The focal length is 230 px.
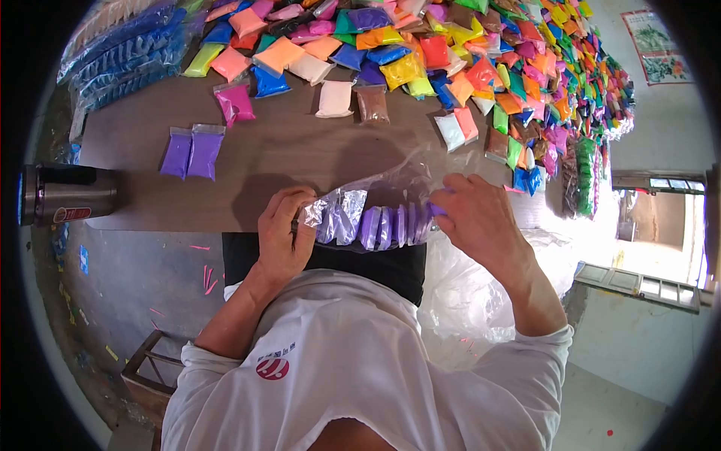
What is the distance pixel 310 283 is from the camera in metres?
0.349

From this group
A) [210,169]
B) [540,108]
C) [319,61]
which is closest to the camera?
[210,169]

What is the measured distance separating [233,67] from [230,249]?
1.019 ft

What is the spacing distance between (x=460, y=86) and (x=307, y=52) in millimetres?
265

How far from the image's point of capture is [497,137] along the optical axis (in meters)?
0.403

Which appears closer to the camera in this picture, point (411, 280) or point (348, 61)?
point (348, 61)

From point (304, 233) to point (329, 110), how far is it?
0.578 feet

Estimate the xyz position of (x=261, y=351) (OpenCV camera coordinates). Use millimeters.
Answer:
(-151, 177, 254)

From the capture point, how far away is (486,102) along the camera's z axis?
391mm

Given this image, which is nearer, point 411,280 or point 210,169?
point 210,169

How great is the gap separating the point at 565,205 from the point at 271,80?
83.9cm

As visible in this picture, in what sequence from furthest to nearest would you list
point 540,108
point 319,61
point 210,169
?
point 540,108 → point 319,61 → point 210,169

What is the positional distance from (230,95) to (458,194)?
0.328 m

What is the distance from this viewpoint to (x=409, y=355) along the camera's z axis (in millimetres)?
251

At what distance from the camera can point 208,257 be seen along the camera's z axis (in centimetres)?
80.2

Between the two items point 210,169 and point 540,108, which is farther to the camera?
point 540,108

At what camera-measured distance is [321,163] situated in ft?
1.028

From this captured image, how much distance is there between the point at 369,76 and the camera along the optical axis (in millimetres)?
313

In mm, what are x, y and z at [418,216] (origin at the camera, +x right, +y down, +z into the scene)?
(64, -8, 311)

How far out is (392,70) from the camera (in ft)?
0.993

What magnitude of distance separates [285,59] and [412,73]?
19.7 centimetres

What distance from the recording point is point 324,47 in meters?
0.279

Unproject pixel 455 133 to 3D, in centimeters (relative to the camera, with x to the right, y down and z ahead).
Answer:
(14.5, -15.3, 36.1)
